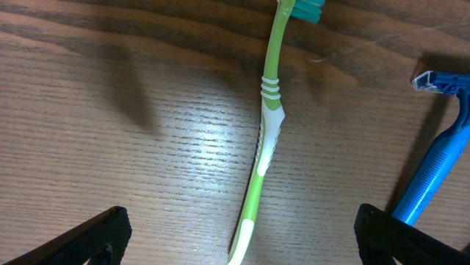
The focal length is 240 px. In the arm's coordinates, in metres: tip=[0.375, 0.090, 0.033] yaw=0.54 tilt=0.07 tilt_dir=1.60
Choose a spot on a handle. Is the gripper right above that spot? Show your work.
Handle: at (239, 239)
Spot straight below the gripper: (232, 162)
Error right in the picture: about 0.004 m
Error up in the picture: about -0.050 m
Picture right, in the arm's axes = (cos(yaw), sin(yaw)) = (cos(0.54), sin(0.54)) = (0.858, 0.514)
Picture up, in the arm's axes = (-sin(yaw), cos(yaw)) = (-0.514, 0.858)
Move = error right * picture right + error up * picture up = 0.004 * (0.858, 0.514) + (-0.050) * (-0.514, 0.858) = (0.029, -0.041) m
Goal = tip + move = (0.375, 0.090) + (0.029, -0.041) = (0.404, 0.049) m
Distance to move = sqrt(0.029^2 + (-0.041)^2) = 0.050 m
Lined up (within 0.02 m)? 0.050 >= 0.02, so no
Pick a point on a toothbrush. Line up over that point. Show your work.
Toothbrush: at (262, 147)
Spot straight below the gripper: (232, 162)
Error right in the picture: about 0.015 m
Error up in the picture: about 0.015 m
Picture right, in the arm's axes = (cos(yaw), sin(yaw)) = (cos(0.54), sin(0.54)) = (0.858, 0.514)
Picture up, in the arm's axes = (-sin(yaw), cos(yaw)) = (-0.514, 0.858)
Move = error right * picture right + error up * picture up = 0.015 * (0.858, 0.514) + 0.015 * (-0.514, 0.858) = (0.005, 0.021) m
Goal = tip + move = (0.375, 0.090) + (0.005, 0.021) = (0.380, 0.111) m
Distance to move = sqrt(0.005^2 + 0.021^2) = 0.022 m
Lined up before moving (within 0.02 m)? 0.022 >= 0.02, so no
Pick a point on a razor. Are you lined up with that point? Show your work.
Razor: at (434, 169)
Spot straight below the gripper: (232, 162)
Error right in the picture: about 0.105 m
Error up in the picture: about 0.004 m
Picture right, in the arm's axes = (cos(yaw), sin(yaw)) = (cos(0.54), sin(0.54)) = (0.858, 0.514)
Picture up, in the arm's axes = (-sin(yaw), cos(yaw)) = (-0.514, 0.858)
Move = error right * picture right + error up * picture up = 0.105 * (0.858, 0.514) + 0.004 * (-0.514, 0.858) = (0.088, 0.057) m
Goal = tip + move = (0.375, 0.090) + (0.088, 0.057) = (0.463, 0.147) m
Distance to move = sqrt(0.088^2 + 0.057^2) = 0.105 m
Lined up (within 0.02 m)? 0.105 >= 0.02, so no
